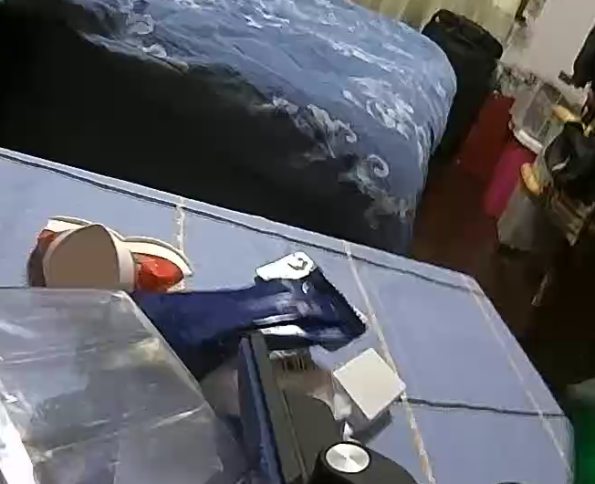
**Is it more than 1 metre from the camera to the surface at (470, 237)?
A: Yes B: No**
A

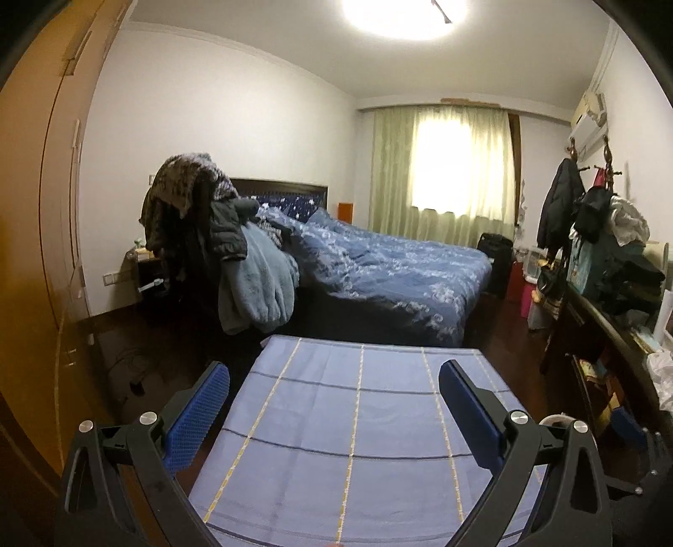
**Is it more than 2 metres from the camera to the surface at (317, 335)?
A: Yes B: No**
B

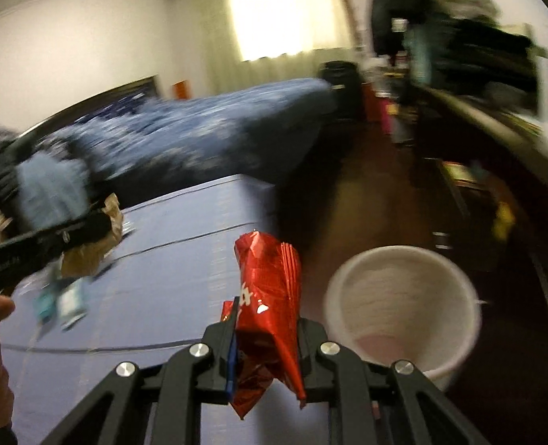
**Is it more than 1.7 metres from the camera to the surface at (315, 307)?
A: Yes B: No**
B

